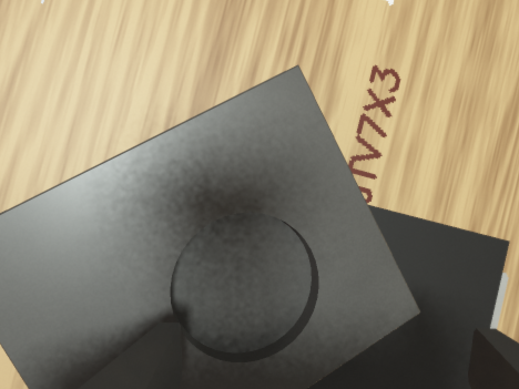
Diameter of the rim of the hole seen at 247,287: 4.6 cm
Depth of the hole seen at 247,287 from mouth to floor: 0.8 cm
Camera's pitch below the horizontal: 78 degrees
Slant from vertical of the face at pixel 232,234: 90 degrees
